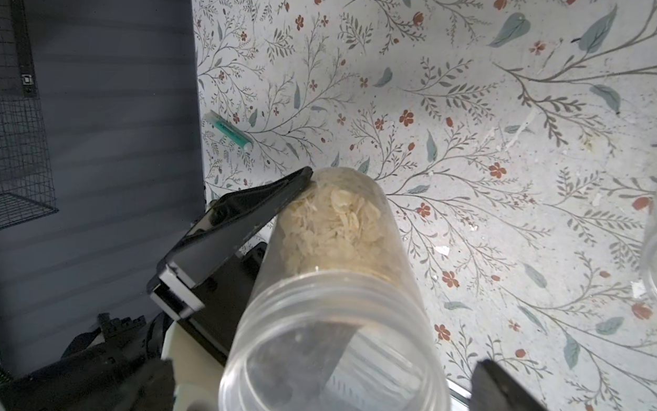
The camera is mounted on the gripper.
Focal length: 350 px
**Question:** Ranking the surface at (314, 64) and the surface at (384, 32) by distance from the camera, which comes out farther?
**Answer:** The surface at (314, 64).

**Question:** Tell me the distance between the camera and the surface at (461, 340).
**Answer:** Roughly 40 centimetres.

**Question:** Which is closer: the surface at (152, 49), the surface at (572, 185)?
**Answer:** The surface at (572, 185).

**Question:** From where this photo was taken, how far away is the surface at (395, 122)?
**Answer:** Roughly 39 centimetres.

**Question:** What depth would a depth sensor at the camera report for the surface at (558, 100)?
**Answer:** Roughly 28 centimetres.

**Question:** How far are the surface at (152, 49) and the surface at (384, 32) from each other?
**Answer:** Roughly 48 centimetres.

